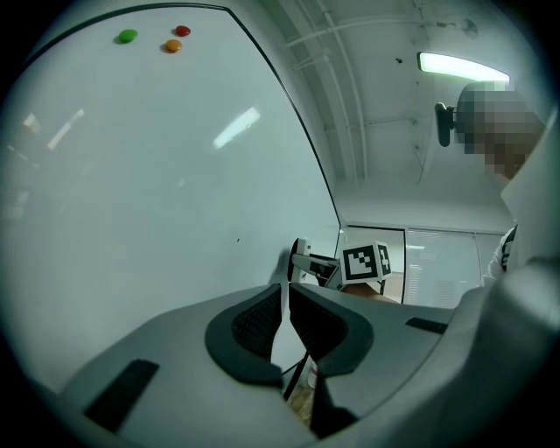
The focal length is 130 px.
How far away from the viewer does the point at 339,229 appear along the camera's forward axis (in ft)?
2.986

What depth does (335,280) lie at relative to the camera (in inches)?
8.33

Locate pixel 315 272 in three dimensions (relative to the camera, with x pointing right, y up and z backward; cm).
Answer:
(6.7, -10.0, -24.7)

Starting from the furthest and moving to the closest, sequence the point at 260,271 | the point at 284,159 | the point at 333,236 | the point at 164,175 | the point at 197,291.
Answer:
the point at 333,236 → the point at 284,159 → the point at 260,271 → the point at 197,291 → the point at 164,175

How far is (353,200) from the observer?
7.417ft

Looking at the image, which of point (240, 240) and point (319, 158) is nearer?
point (240, 240)

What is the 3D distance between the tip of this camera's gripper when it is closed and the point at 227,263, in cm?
13.8

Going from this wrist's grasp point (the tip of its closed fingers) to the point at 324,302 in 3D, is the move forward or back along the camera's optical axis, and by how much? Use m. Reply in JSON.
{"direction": "back", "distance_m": 0.038}

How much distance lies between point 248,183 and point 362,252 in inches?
9.15

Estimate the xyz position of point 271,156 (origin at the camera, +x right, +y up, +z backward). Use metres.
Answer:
(-0.022, 0.153, -0.286)

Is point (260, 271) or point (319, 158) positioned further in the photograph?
point (319, 158)

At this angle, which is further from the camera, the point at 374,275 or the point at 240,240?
the point at 240,240

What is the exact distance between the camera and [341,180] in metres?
2.562

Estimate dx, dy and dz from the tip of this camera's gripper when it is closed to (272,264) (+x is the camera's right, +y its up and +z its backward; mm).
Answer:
(-29, -48, -194)

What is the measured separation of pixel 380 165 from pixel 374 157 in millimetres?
229

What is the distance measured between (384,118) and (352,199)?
4.839 feet

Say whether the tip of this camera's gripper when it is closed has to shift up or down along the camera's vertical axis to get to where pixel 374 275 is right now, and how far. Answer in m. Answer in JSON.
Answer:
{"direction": "down", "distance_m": 0.028}

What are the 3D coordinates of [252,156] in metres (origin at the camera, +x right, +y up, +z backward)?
(-0.056, 0.130, -0.240)

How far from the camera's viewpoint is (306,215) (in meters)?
0.444

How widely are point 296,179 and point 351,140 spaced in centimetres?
200.4

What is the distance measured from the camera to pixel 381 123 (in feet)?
4.823

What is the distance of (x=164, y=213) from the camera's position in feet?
0.428

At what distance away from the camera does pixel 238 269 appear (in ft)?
0.737

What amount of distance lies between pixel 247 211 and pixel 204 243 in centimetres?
9.5

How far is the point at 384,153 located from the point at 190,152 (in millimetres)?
2841

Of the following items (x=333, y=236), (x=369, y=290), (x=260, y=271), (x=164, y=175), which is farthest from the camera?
(x=333, y=236)

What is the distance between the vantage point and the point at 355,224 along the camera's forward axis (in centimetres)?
207.9
